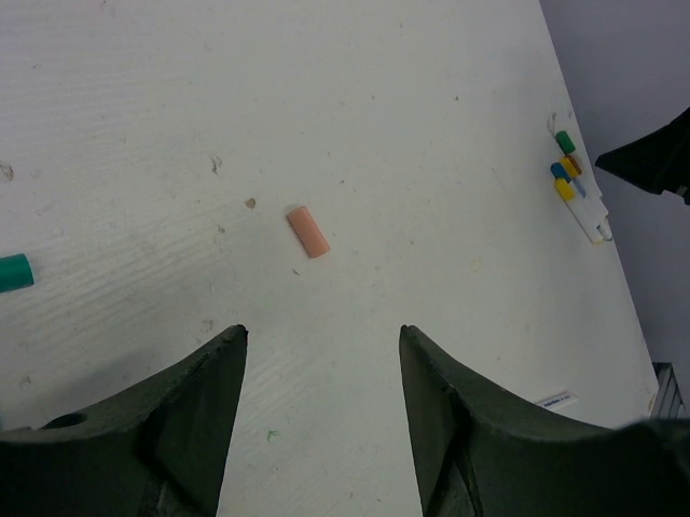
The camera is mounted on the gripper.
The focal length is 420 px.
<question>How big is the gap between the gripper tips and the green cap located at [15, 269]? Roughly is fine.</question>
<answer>About 12 centimeters.</answer>
